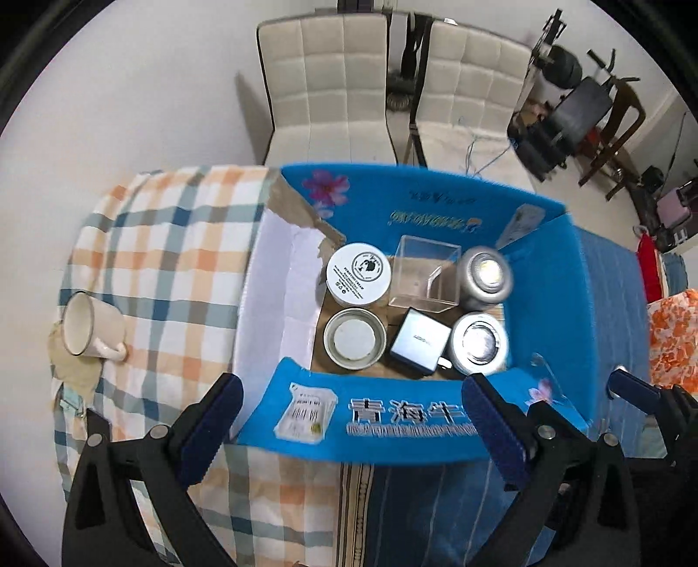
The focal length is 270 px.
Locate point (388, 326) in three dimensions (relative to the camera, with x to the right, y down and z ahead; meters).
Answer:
(0.041, 0.034, 0.304)

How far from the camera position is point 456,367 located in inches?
10.47

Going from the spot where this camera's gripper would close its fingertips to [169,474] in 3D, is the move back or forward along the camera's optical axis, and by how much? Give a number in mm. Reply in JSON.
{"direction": "back", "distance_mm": 82}

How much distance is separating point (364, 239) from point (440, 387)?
0.617 ft

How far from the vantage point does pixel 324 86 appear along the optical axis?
0.669 m

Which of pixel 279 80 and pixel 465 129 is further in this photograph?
pixel 465 129

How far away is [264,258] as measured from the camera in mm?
223

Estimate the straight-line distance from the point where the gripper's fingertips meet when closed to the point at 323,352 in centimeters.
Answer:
16.6

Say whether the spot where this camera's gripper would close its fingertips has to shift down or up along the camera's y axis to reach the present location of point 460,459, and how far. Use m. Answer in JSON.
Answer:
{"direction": "down", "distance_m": 0.089}

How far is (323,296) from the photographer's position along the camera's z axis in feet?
1.008

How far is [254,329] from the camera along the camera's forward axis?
214 millimetres

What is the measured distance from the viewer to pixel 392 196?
10.18 inches

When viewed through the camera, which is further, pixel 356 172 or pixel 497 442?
pixel 356 172

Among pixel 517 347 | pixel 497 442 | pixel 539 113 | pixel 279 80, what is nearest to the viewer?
pixel 497 442

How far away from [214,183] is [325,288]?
25.6cm

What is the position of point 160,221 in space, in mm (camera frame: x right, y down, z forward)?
(-298, -117, 328)

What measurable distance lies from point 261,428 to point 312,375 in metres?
0.096

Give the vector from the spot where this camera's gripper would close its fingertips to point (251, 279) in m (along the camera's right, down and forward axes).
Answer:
(-0.082, -0.049, 0.077)

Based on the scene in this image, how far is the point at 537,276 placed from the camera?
265 mm

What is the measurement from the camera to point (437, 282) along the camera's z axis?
310 millimetres

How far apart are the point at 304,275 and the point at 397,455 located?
20.1 centimetres

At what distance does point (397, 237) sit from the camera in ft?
0.995

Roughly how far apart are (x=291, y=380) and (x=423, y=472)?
7.48 inches

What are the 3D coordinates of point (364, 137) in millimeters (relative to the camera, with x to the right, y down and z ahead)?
(42, -525, 775)

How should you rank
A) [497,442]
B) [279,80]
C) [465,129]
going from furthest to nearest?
[465,129] > [279,80] > [497,442]

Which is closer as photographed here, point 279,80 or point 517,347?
point 517,347

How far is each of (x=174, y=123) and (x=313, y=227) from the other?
0.588 metres
